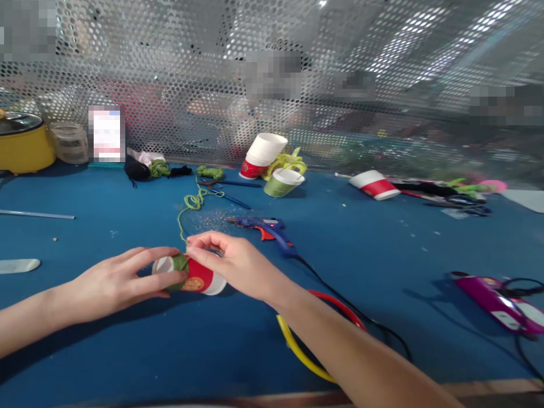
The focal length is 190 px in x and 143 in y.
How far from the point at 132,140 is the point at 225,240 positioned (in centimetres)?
44.6

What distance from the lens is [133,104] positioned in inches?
12.82

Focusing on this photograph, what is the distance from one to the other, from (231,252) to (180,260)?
0.064 m

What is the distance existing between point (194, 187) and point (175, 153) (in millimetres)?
174

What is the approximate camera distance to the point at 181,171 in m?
0.459

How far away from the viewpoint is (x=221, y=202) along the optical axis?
0.435 m

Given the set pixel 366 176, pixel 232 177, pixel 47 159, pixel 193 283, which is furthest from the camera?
pixel 366 176

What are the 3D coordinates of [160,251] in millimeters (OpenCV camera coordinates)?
(-115, 72, 182)

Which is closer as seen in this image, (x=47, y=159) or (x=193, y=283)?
(x=193, y=283)

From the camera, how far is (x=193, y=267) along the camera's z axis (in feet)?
0.689

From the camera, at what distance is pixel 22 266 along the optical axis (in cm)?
14.3

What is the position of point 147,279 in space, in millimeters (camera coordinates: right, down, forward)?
(-110, 99, 152)

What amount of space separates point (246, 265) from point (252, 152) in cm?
39.7

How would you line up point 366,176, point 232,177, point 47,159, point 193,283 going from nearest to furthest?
point 193,283
point 47,159
point 232,177
point 366,176

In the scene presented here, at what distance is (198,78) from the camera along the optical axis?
1.121ft

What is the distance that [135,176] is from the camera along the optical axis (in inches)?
14.09

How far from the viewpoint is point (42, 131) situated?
21.8cm

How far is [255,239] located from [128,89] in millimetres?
490

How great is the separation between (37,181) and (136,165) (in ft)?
0.741

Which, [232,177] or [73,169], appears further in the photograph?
[232,177]

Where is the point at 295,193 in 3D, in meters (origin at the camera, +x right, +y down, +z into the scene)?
(0.057, -0.038, 0.594)

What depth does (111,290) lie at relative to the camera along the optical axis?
0.134m
